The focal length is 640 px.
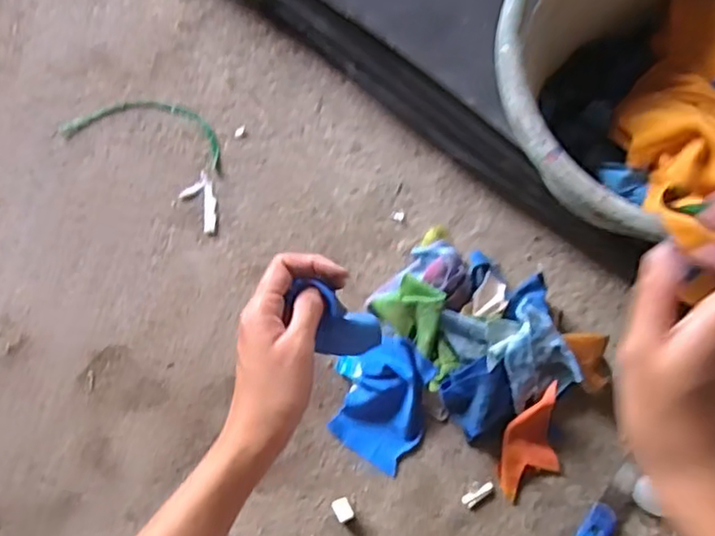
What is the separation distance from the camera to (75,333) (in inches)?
23.32

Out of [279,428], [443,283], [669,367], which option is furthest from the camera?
[443,283]

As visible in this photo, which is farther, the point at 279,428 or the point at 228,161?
the point at 228,161

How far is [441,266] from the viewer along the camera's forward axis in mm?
554

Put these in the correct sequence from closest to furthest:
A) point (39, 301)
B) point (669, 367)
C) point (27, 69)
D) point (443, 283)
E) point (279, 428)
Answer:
point (669, 367) < point (279, 428) < point (443, 283) < point (39, 301) < point (27, 69)

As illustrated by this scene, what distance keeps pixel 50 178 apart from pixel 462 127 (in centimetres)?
40.0

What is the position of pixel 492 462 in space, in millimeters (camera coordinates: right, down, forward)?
(115, 166, 548)

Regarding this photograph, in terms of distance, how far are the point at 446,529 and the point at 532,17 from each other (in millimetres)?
402

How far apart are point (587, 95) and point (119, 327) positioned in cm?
45.4

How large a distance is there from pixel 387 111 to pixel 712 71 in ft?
0.927

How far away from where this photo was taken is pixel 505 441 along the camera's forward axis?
539mm

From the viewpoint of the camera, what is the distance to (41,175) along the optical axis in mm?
630

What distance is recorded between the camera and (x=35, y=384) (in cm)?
57.9

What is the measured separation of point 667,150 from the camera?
0.442 m

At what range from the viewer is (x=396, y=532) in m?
0.542

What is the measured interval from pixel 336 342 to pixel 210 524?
0.137m

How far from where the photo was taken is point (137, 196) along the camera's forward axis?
62.5 cm

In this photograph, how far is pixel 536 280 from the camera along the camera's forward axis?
0.551 meters

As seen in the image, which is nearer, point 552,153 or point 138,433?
point 552,153

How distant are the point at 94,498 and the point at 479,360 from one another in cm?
35.0

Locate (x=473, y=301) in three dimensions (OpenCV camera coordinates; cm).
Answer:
(10.1, 2.9, 56.0)

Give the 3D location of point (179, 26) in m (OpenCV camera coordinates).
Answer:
(-0.186, -0.253, 0.672)

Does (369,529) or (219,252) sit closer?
(369,529)
